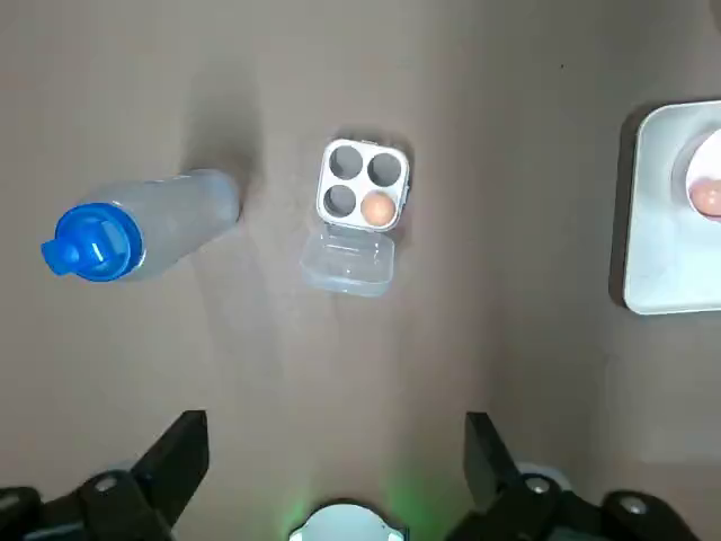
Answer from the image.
Prompt: What's the 3D distance the point at (551,373) to the point at (220,450)? Round it.
Response: 52 cm

Prompt: What's the 3D distance the point at (553,393) to the point at (699,402)? Round it.
Response: 21 cm

Prompt: What's the 3D distance the point at (288,151) to the point at (266,388)? Round it.
Response: 34 cm

Prompt: I'd like the distance from the camera to the point at (551,373). Round it.
Response: 63 cm

